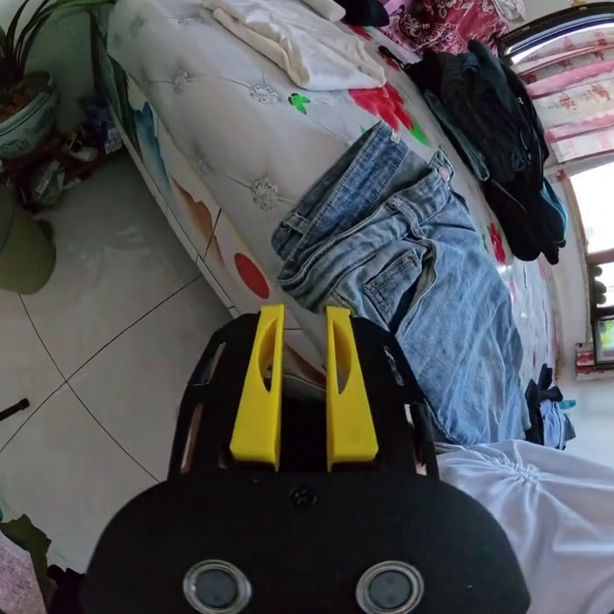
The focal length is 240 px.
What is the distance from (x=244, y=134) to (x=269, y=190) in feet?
0.211

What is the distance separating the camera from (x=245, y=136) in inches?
7.72

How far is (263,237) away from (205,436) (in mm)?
217

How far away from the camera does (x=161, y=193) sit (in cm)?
48.8

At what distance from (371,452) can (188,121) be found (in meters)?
0.323

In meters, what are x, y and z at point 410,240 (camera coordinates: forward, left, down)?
(0.216, -0.098, -0.064)

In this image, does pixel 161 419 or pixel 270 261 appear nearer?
pixel 270 261

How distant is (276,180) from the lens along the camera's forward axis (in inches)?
8.10

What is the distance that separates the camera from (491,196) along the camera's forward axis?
55.3 cm

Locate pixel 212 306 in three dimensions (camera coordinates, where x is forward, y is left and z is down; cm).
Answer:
(88.3, 35.7, -0.4)

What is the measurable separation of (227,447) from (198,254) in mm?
559

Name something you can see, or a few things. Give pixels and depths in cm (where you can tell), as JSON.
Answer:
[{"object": "light blue jeans", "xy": [401, 266], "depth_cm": 20.6}, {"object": "green bin", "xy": [3, 248]}, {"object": "flowered bed", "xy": [185, 84]}, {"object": "folded white garment", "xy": [299, 39]}]

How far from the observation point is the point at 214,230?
36.9cm

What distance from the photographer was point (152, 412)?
72.4cm

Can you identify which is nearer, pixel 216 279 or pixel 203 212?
pixel 203 212

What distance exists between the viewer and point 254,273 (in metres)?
0.353

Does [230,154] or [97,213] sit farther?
[97,213]

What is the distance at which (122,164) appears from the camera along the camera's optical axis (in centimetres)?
72.4
